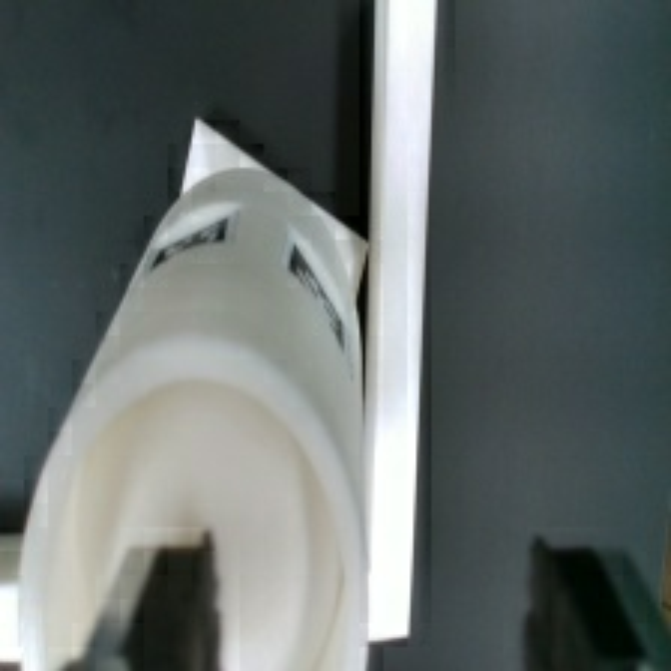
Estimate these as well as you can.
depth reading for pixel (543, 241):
246mm
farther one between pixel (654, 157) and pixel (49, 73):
pixel (654, 157)
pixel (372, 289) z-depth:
218mm
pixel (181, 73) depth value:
216mm
